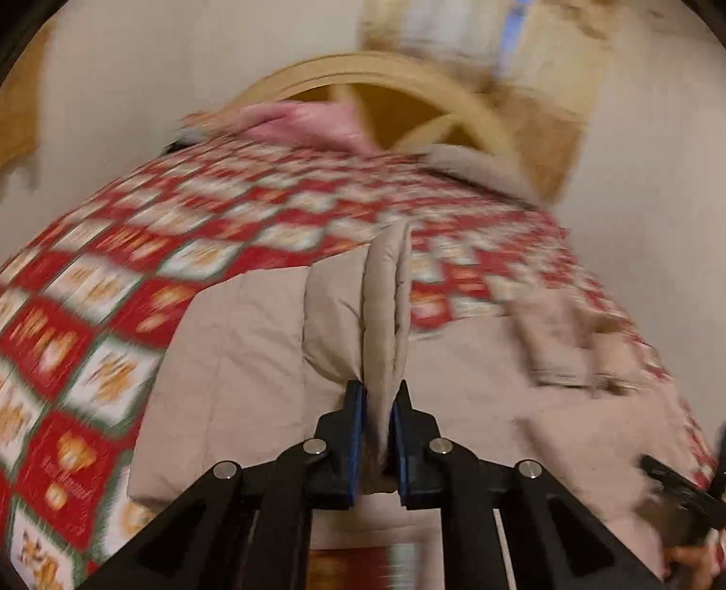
The range from the camera to the surface at <330, 116> is 38 in.
Comparing the surface at <462, 477> and the surface at <377, 193>, the more distant object is the surface at <377, 193>.
In the comparison between the surface at <477, 335> and the surface at <430, 472>, the closer to the camera is the surface at <430, 472>.
The z-distance from the camera to the surface at <496, 250> is 23 in.
In camera coordinates, the surface at <216, 272> has a depth of 12 in.
